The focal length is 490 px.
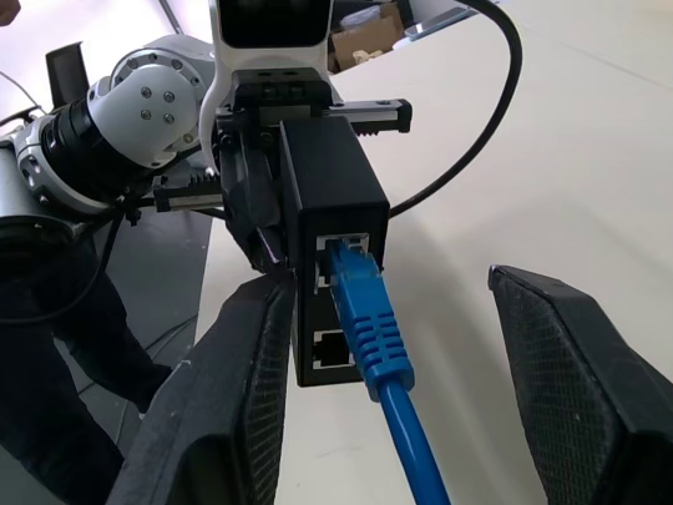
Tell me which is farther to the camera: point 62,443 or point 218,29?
point 62,443

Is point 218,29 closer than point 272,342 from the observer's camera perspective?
No

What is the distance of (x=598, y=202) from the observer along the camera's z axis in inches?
11.67

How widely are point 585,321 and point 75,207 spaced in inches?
11.45

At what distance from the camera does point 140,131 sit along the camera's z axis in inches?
10.21

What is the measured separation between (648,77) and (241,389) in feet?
1.465

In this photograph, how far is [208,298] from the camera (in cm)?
34.7

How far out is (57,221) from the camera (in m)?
0.291

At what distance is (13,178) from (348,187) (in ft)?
0.814

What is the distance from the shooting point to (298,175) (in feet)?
0.424

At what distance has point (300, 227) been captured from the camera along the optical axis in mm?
121

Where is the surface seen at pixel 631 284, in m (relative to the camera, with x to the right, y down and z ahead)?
(0.149, 0.016, 0.244)

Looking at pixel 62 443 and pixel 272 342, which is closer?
pixel 272 342

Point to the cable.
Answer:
(370, 334)

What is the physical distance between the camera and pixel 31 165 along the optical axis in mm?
274

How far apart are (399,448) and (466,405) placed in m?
0.157

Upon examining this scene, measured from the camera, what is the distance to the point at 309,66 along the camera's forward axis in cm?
18.4

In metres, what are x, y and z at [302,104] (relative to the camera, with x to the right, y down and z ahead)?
(-0.012, -0.053, 0.174)
